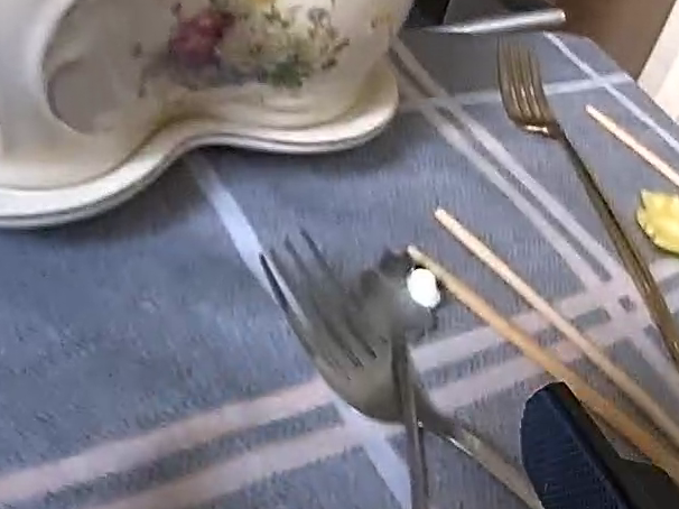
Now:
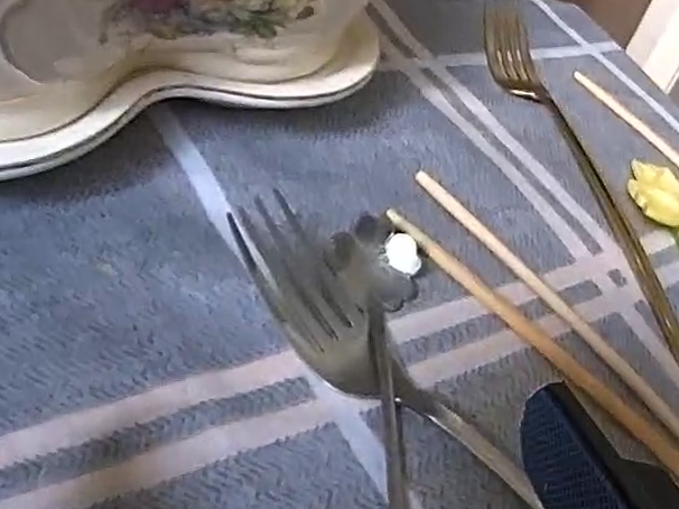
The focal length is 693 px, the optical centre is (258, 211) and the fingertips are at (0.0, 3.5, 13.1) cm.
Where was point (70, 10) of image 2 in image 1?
[112, 69]
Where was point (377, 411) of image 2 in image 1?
[401, 436]
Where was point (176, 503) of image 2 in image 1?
out of view
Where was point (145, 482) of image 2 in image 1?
[187, 502]
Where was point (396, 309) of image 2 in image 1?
[417, 340]
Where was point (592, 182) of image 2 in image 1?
[602, 212]
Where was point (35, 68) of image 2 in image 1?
[79, 121]
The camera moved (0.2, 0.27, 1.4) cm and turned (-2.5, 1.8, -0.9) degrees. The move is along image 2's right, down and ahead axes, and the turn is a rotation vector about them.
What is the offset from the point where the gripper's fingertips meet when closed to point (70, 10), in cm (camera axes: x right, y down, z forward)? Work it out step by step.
Match in image 1: (112, 69)
Lens distortion: too large to triangulate
Estimated depth: about 14.9 cm
Right of the camera: about -4.3 cm
Down from the camera: about -4.6 cm
Offset = (right, down, depth) - fingertips = (-4.3, -4.6, 14.9) - (0.0, 3.5, 13.1) = (-4.3, -8.1, 1.8) cm
Would the fingertips close on that exact spot? no
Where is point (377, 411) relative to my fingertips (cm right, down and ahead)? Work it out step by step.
Match in image 1: (401, 436)
Lens distortion: too large to triangulate
Estimated depth: about 16.5 cm
Right of the camera: about 2.9 cm
Down from the camera: about 5.0 cm
Offset = (right, down, depth) - fingertips = (2.9, 5.0, 16.5) - (0.0, 3.5, 13.1) = (2.9, 1.5, 3.4) cm
Would the fingertips close on that exact spot? no
